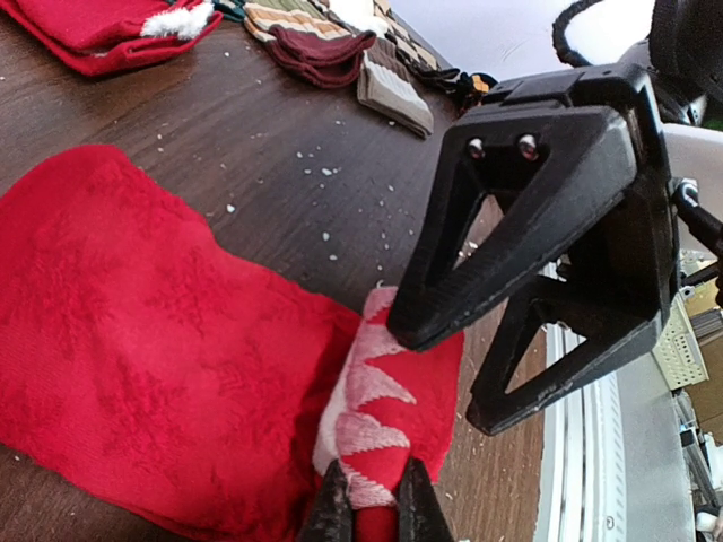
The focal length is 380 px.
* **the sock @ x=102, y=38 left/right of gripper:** left
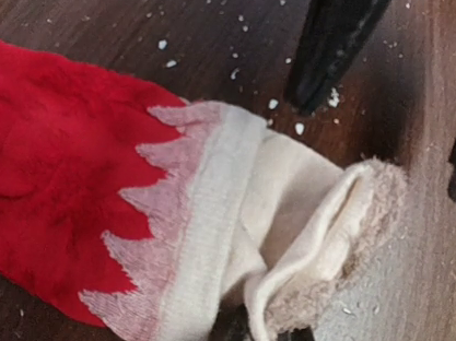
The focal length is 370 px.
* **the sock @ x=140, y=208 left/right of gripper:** left
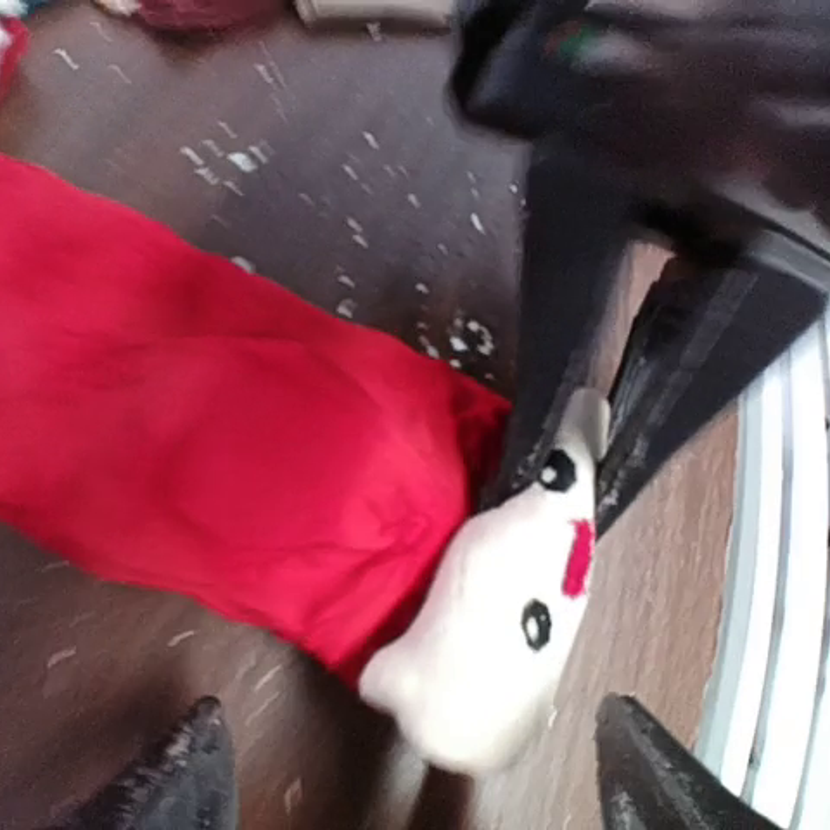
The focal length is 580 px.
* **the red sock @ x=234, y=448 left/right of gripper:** left
